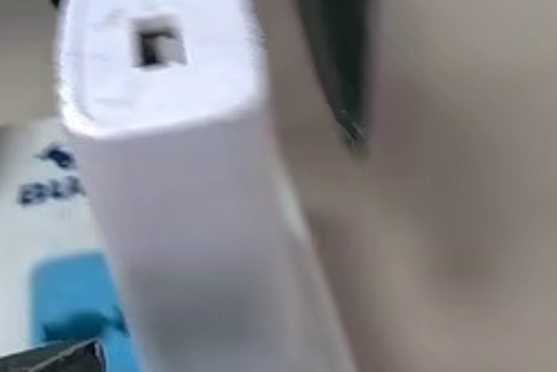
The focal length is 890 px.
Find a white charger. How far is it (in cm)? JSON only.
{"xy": [158, 48], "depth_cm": 12.5}
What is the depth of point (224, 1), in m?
0.129
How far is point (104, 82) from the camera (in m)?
0.116
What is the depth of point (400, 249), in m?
0.194
